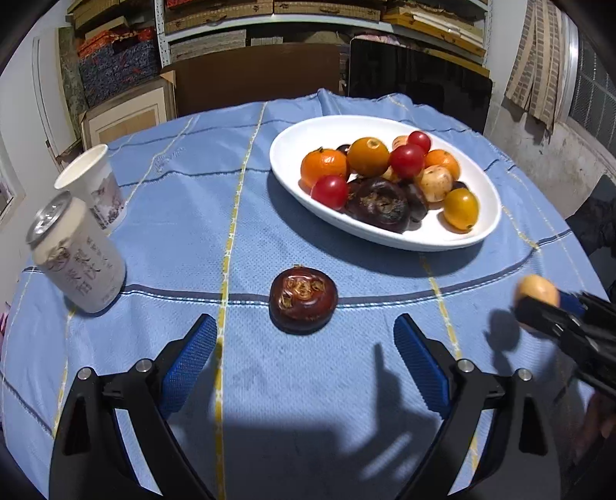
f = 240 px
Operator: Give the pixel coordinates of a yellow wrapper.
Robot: I can't find the yellow wrapper in this picture.
Operator: Tell me the distance between the camera and the dark brown wrinkled fruit near (x=303, y=299).
Robot: Looks like 135 millimeters.
Operator: Estimate how far from the lens the spot at (x=293, y=331) is.
Robot: Estimated at 143 millimeters.
